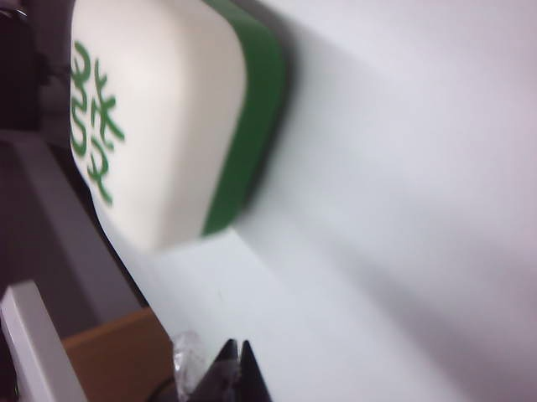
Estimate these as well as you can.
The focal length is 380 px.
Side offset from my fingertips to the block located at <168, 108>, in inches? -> left 1.0 inches
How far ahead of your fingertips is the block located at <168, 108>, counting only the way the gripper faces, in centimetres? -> ~5.4 centimetres
